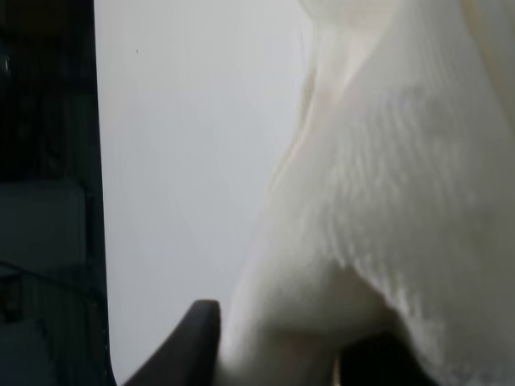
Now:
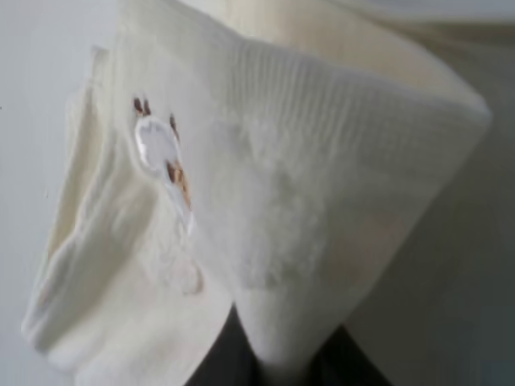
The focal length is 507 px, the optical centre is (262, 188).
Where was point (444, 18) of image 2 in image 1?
out of view
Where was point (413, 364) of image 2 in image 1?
on the gripper
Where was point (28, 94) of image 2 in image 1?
[155, 39]
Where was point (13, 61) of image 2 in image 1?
[140, 9]
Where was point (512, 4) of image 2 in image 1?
out of view
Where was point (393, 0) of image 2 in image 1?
out of view
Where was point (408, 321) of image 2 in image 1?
on the gripper
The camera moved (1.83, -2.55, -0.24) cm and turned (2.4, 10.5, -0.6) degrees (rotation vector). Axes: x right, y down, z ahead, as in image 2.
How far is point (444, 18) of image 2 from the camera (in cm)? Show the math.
Same point in image 1: out of view, so can't triangulate
Depth by eye ≈ 11.1 cm
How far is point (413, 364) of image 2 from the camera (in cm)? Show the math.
Same point in image 1: it moves with the camera, so can't triangulate
Depth by eye ≈ 10.0 cm
